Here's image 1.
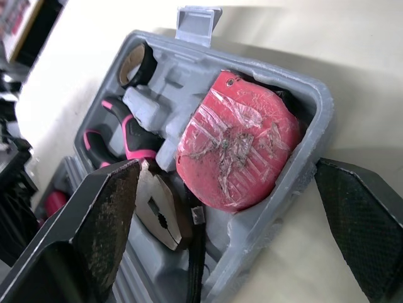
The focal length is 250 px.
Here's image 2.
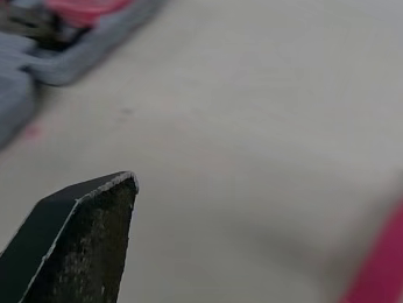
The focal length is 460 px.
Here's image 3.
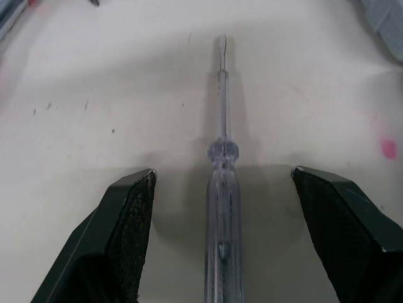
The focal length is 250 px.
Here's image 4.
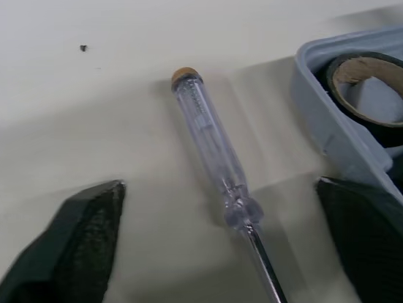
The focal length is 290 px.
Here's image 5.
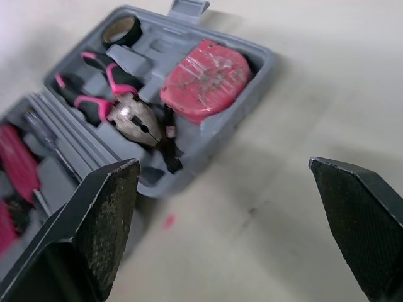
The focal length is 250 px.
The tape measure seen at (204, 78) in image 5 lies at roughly 0.16 meters from the camera.
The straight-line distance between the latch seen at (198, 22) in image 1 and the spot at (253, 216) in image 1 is 0.11 meters.
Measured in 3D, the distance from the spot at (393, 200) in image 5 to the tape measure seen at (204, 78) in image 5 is 0.12 meters.
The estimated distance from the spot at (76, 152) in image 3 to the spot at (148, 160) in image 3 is 0.03 meters.
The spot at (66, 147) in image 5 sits 0.19 meters from the camera.
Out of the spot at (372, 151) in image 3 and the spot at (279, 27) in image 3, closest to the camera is the spot at (372, 151) in image 3.
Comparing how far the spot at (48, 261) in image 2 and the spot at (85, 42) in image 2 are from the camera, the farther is the spot at (85, 42) in image 2.
